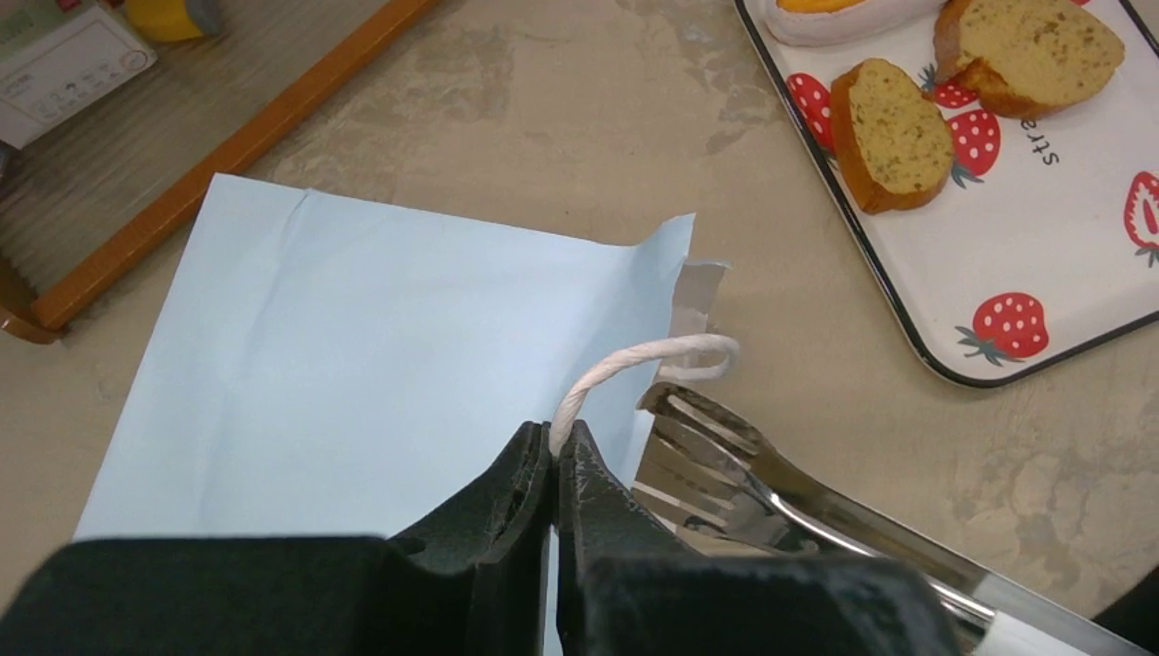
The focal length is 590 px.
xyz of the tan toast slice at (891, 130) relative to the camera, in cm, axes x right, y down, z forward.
20.5, -13.7, 39.3
